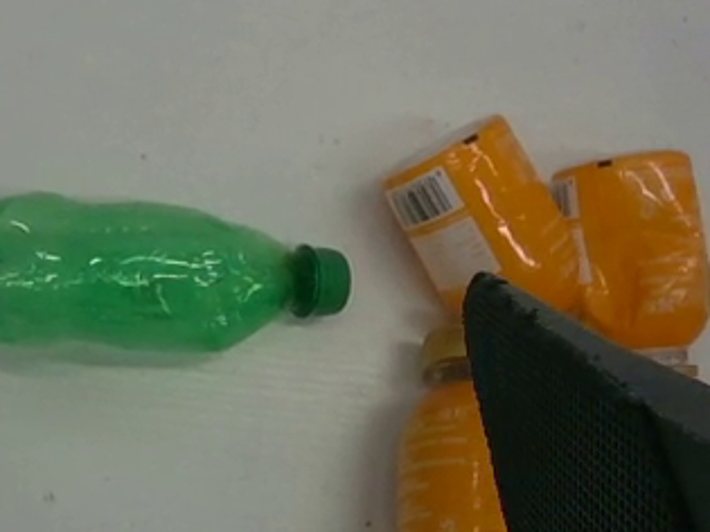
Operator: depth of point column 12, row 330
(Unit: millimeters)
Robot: roughly 324 mm
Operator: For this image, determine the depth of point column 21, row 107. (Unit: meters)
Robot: roughly 0.382 m
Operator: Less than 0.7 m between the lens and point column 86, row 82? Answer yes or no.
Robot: yes
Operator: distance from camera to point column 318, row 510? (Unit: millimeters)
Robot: roughly 385 mm
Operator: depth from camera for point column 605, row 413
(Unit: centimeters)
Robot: roughly 10.6 cm
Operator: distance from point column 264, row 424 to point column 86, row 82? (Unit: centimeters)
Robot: roughly 17.7 cm
